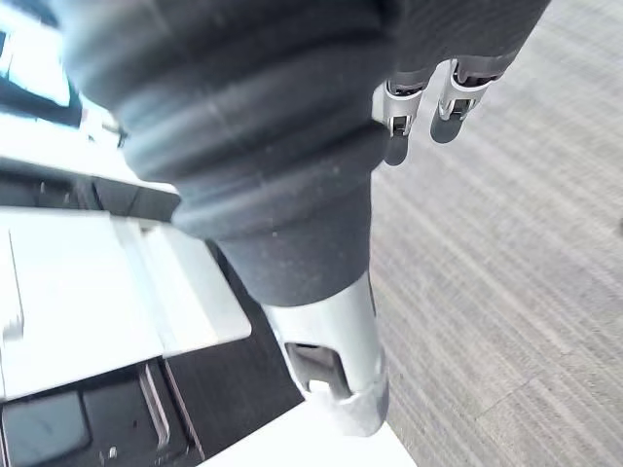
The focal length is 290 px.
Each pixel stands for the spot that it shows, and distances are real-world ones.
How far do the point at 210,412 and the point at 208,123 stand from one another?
1.629 ft

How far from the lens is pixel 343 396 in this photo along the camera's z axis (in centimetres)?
6.4

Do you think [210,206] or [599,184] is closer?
[210,206]

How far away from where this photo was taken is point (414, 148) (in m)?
0.59

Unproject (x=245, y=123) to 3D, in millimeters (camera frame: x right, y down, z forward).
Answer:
(-10, -20, 49)

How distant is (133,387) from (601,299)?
67.9 centimetres

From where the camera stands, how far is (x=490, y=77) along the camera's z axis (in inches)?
4.54

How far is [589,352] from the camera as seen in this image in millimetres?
435

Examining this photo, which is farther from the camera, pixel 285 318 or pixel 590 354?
pixel 590 354

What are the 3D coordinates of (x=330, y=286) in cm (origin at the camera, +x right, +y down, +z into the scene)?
(0.6, 0.9, 6.2)

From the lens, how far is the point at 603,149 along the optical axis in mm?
442

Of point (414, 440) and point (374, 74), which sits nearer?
point (374, 74)

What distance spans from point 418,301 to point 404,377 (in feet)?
0.50

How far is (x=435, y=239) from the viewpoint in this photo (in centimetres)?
55.8

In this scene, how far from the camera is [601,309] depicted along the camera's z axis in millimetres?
432

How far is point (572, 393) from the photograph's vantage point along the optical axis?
44.1 centimetres

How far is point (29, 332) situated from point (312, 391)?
448 millimetres

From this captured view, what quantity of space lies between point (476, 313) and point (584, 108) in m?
0.37

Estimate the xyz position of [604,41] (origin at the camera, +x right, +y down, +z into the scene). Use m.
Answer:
(0.477, -0.324, 0.447)

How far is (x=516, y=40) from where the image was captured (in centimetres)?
7.6

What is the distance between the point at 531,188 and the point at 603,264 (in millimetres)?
151
